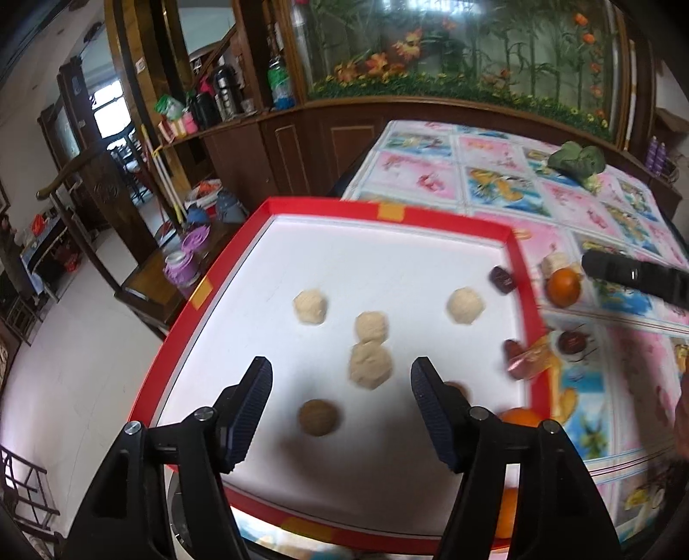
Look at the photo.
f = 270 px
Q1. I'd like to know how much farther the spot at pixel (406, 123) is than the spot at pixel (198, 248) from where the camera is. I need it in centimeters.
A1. Around 8.9cm

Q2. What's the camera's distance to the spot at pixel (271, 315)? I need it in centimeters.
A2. Around 18.8cm

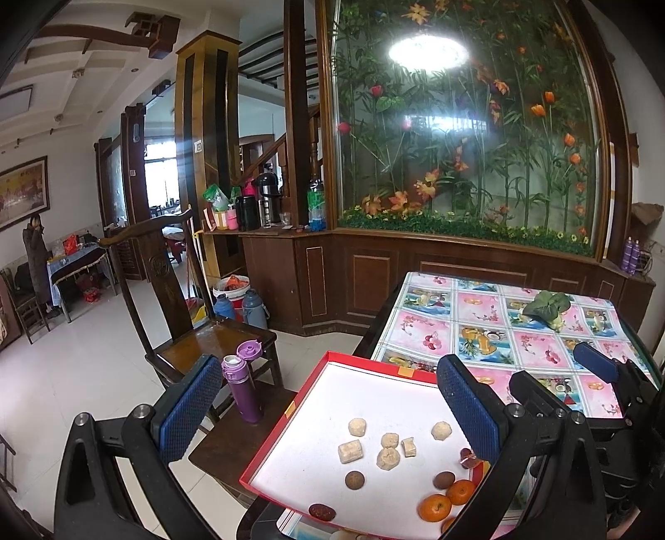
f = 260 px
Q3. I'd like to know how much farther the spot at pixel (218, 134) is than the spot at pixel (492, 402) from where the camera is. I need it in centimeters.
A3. Around 154.6cm

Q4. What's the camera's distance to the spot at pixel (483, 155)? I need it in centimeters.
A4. Around 103.8cm

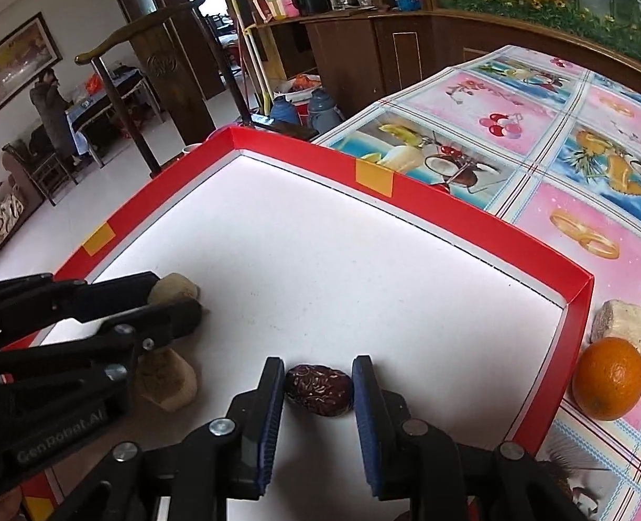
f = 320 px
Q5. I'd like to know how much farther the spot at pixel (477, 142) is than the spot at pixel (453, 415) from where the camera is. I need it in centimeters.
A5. Around 11.6cm

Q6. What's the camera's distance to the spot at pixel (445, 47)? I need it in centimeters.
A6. Around 103.8cm

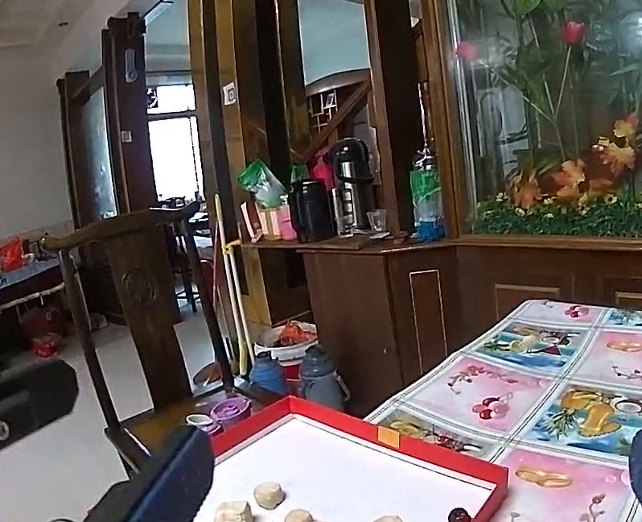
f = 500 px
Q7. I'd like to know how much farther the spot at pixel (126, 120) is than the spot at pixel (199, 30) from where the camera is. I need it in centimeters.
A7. Around 127.2cm

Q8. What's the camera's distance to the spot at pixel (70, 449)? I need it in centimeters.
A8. Around 205.1cm

